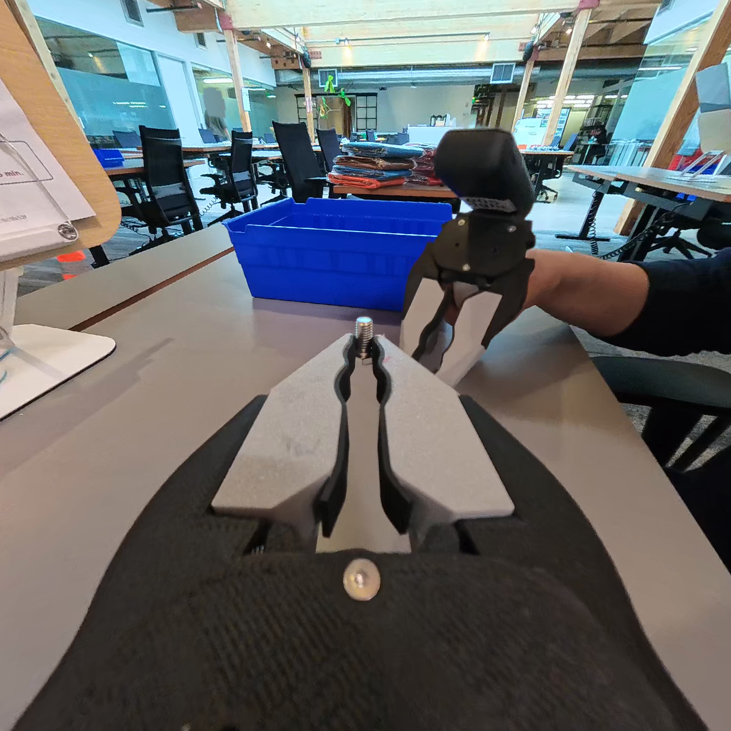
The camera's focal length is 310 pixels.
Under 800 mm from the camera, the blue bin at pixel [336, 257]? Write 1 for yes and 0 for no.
1
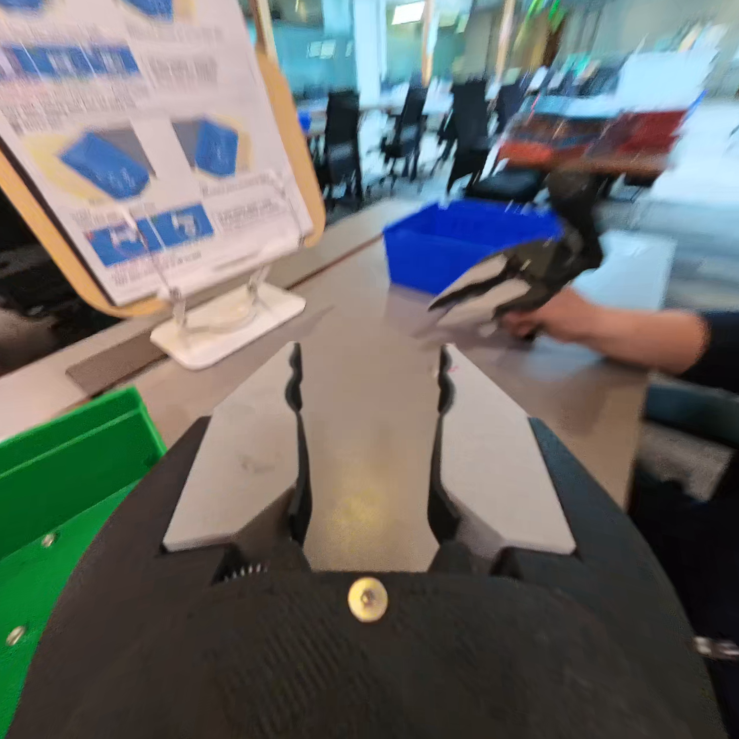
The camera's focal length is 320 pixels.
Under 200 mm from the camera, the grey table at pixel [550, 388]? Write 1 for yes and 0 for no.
0
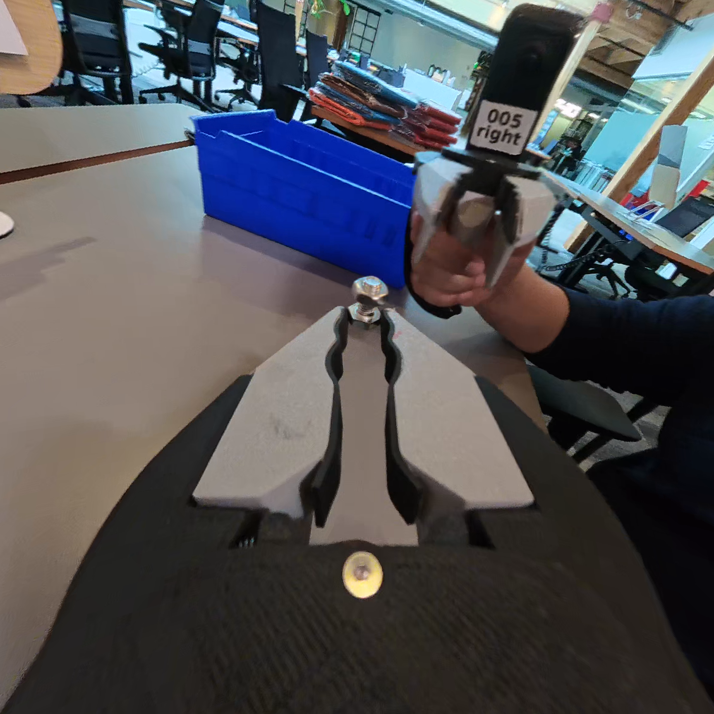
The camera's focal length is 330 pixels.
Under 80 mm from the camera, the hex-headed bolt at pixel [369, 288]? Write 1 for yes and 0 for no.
0
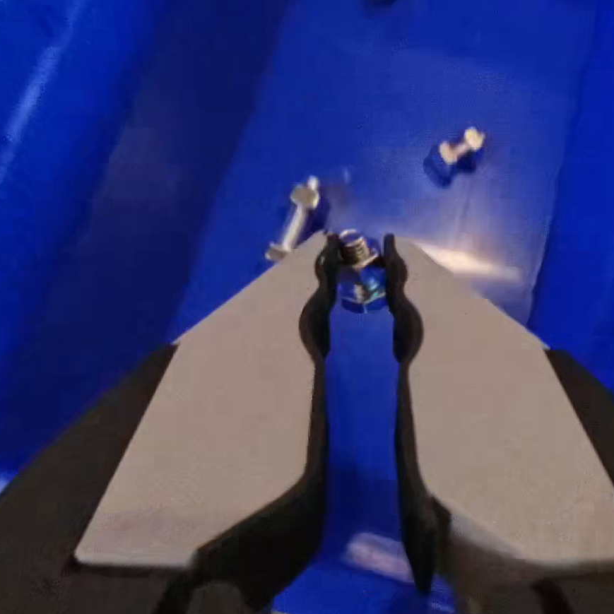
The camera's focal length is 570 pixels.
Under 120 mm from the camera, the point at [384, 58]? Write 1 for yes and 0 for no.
0
